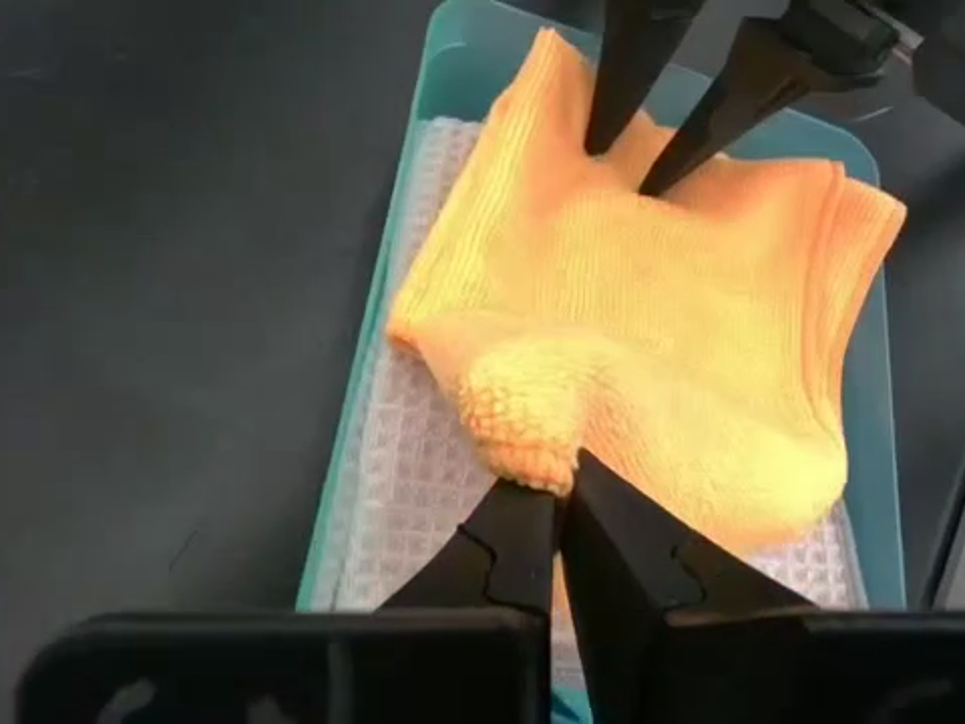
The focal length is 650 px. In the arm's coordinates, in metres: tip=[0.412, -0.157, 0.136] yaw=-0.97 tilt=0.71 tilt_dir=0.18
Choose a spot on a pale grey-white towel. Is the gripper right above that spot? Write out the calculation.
Pale grey-white towel: at (403, 483)
Spot straight below the gripper: (418, 520)
Gap right in the picture ≈ -0.006 m
Gap up in the picture ≈ 0.011 m
Picture right, in the arm's axes = (cos(yaw), sin(yaw)) = (cos(-0.97), sin(-0.97)) = (0.565, -0.825)
Picture up, in the arm's axes = (-sin(yaw), cos(yaw)) = (0.825, 0.565)
Move = gap right · picture right + gap up · picture up = -0.006 · (0.565, -0.825) + 0.011 · (0.825, 0.565) = (0.006, 0.011) m
Goal = tip + move = (0.412, -0.157) + (0.006, 0.011) = (0.418, -0.146) m
Distance to move = √(0.006² + 0.011²) = 0.013 m
Lined up (within 0.02 m)? 0.013 < 0.02, so yes
